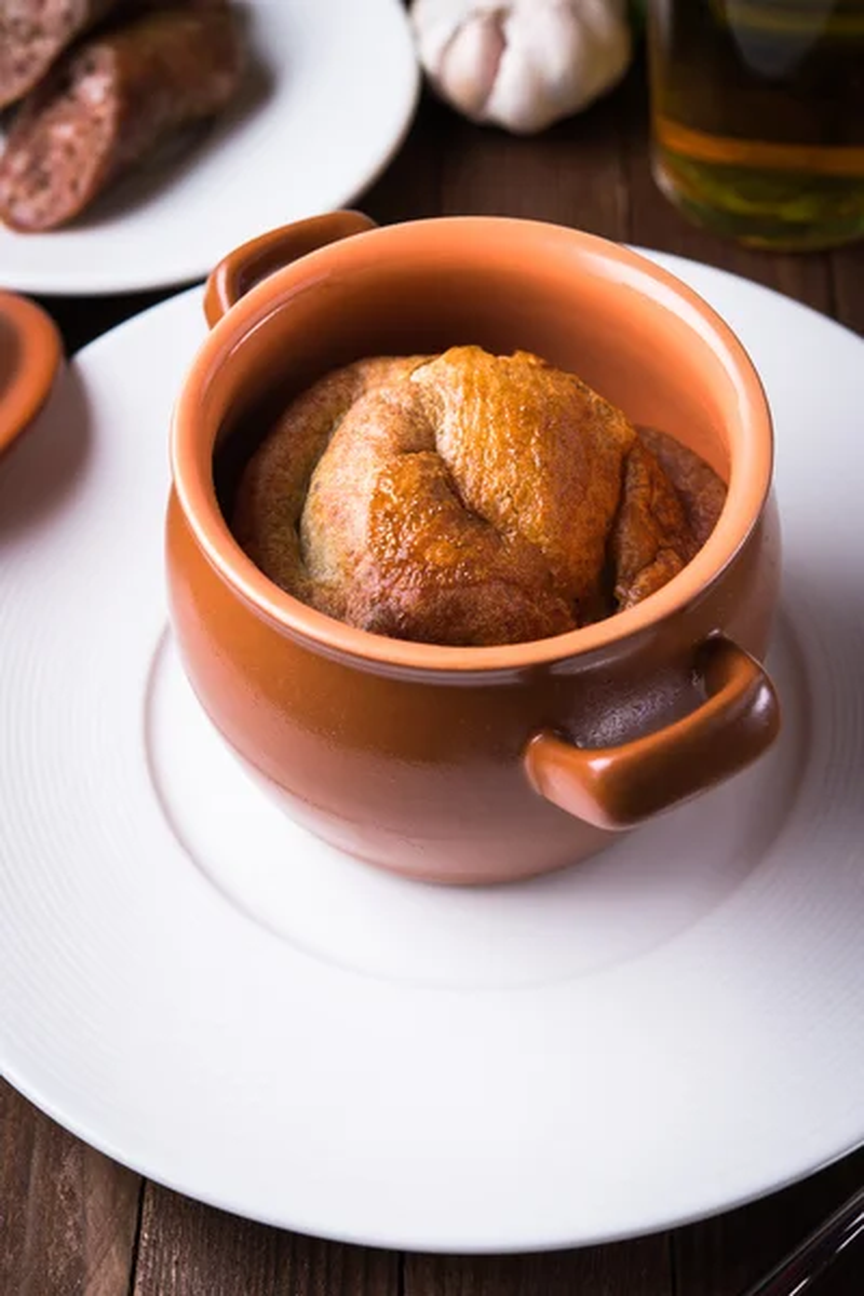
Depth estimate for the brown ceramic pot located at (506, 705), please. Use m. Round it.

0.47 m

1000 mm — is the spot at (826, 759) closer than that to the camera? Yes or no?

yes

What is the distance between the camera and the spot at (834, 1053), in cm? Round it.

50 cm

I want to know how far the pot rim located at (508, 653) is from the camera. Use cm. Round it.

46 cm

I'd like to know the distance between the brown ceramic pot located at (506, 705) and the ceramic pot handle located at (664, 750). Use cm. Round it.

3 cm

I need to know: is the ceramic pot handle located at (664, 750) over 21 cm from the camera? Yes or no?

yes

